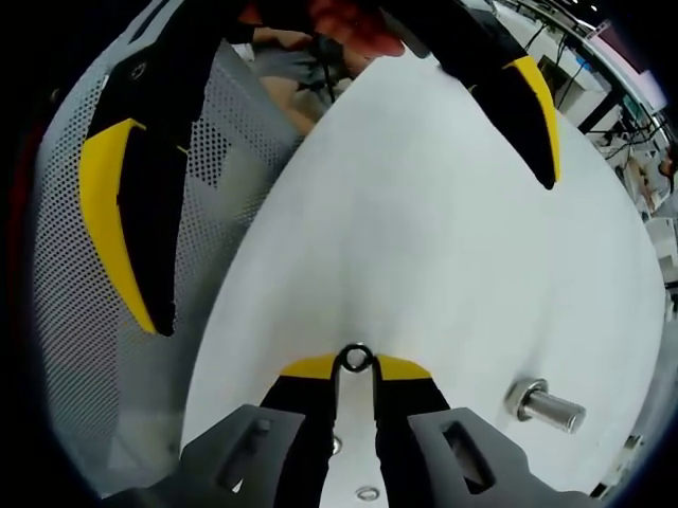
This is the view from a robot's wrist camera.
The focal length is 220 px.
Q1. depth from camera for the surface at (348, 173)
1: 6 in 2: 10 in 3: 4 in
A1. 1: 6 in

Q2. Depth reading at the surface at (332, 329)?
1: 5 in 2: 22 in 3: 11 in 4: 46 in
A2. 1: 5 in

Q3. How far from the camera would you say the surface at (539, 285) is?
1: 39 in 2: 10 in 3: 5 in 4: 20 in
A3. 3: 5 in

Q4. how far away is the surface at (318, 290) from the camera in this shot
1: 5 in 2: 16 in 3: 9 in 4: 3 in
A4. 1: 5 in

Q5. Quick sanity check: the surface at (530, 313) more than 10 in out from the camera?
1: Yes 2: No
A5. 2: No

Q6. Checking: how far is the surface at (465, 286) from my camera right now?
1: 5 in 2: 3 in
A6. 1: 5 in

Q7. Does the surface at (299, 289) fall at a range of less than 7 in from the camera?
1: No 2: Yes
A7. 2: Yes

Q8. What's the distance between the surface at (539, 285) and the surface at (318, 290)?
1: 4 in 2: 7 in
A8. 2: 7 in

